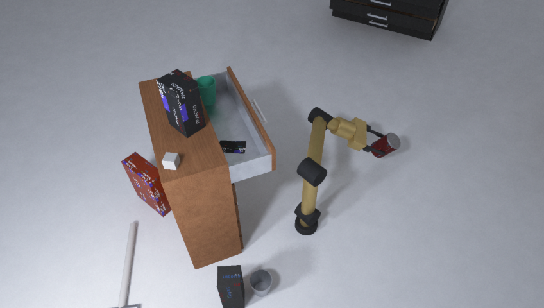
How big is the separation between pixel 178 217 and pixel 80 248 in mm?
575

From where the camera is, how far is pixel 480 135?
1.730 meters

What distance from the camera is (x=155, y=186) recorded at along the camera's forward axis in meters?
1.303

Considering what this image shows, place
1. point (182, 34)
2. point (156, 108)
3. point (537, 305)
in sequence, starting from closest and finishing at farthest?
point (156, 108), point (537, 305), point (182, 34)

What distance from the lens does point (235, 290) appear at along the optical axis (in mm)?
1077

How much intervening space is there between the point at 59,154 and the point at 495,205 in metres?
1.937

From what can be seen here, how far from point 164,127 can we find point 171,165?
17.5cm

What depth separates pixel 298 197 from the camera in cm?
149.1

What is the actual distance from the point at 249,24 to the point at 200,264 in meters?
1.785

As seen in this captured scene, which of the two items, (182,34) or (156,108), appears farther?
(182,34)

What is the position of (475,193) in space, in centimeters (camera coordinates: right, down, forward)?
(85.5, 16.6, 149.6)

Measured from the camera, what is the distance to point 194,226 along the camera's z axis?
1088mm

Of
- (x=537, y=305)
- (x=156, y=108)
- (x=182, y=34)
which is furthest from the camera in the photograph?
(x=182, y=34)

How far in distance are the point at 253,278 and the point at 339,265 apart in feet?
1.038

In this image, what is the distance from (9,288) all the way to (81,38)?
1.730m

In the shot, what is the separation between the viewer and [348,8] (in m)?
2.365

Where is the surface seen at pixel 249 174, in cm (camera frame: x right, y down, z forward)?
(-6.4, 6.1, 103.4)

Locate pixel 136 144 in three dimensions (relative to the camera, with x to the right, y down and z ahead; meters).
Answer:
(-0.649, -0.045, 1.707)

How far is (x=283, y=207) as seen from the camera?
1457mm

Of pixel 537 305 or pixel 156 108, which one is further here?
pixel 537 305

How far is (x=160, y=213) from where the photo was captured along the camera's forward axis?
55.88 inches

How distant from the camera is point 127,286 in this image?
4.024 ft

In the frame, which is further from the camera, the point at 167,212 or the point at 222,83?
the point at 167,212
